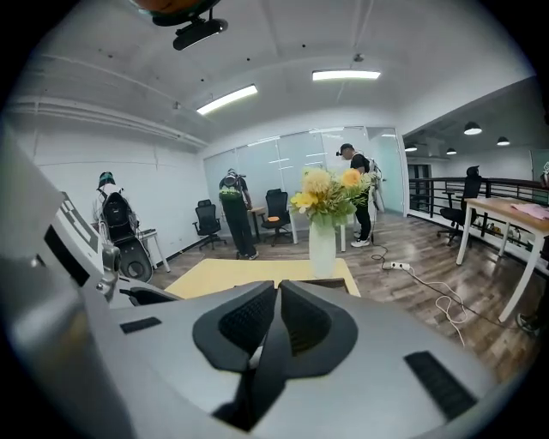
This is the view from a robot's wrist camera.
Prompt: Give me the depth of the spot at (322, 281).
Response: Maybe 0.7 feet.

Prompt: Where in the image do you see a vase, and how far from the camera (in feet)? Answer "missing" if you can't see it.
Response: (322, 244), 0.9 feet

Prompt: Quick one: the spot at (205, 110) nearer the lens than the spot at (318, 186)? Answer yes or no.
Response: No

